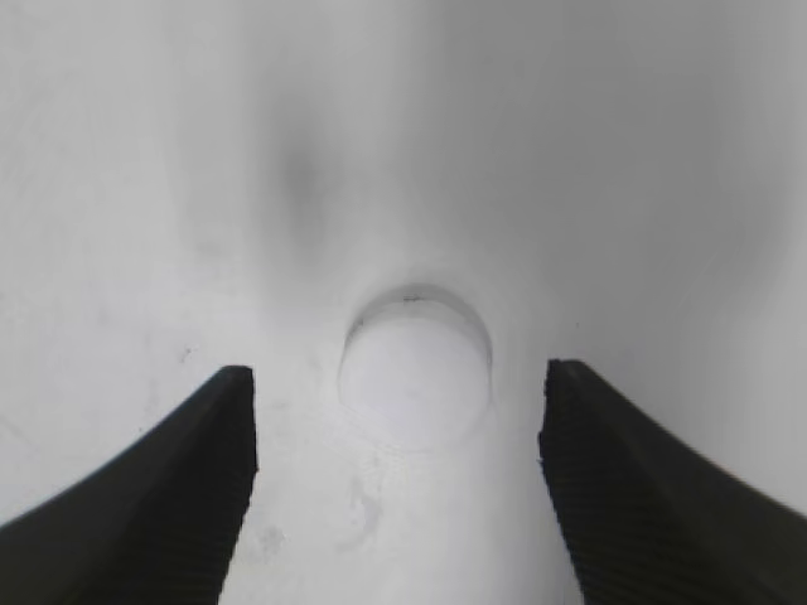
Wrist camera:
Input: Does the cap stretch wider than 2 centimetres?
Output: Yep.
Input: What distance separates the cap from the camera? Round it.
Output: 16 centimetres.
